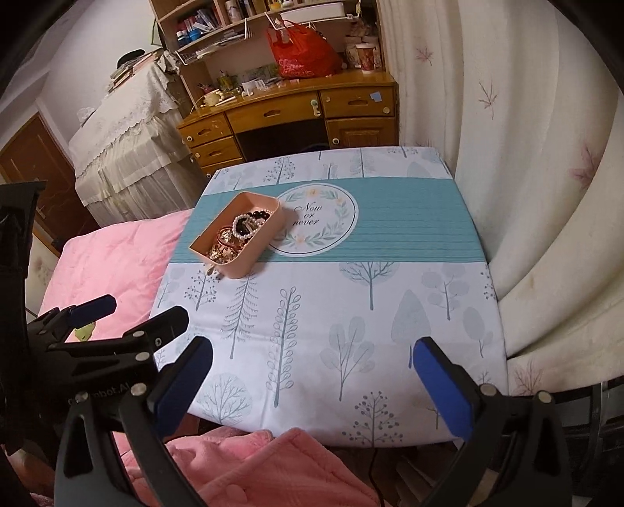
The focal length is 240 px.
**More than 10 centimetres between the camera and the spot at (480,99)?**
Yes.

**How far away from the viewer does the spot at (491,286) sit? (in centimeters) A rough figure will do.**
Close to 31 centimetres.

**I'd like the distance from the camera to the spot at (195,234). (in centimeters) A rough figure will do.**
52 centimetres from the camera.

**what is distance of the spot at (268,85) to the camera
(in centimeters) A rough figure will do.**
The spot at (268,85) sits about 99 centimetres away.

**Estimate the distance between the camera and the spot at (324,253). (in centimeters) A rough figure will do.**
Roughly 41 centimetres from the viewpoint.

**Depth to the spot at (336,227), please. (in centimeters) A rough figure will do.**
44 centimetres from the camera.

